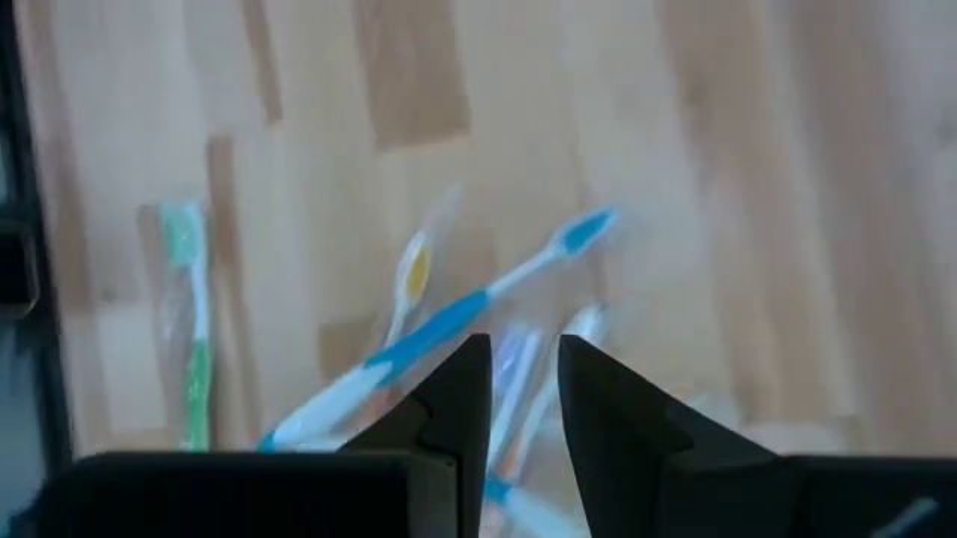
The forward offset of the blue toothbrush at pixel (450, 320) from the gripper's fingertips along the tool axis is 9 centimetres.
Measured against the claw, the blue toothbrush at pixel (450, 320) lies left.
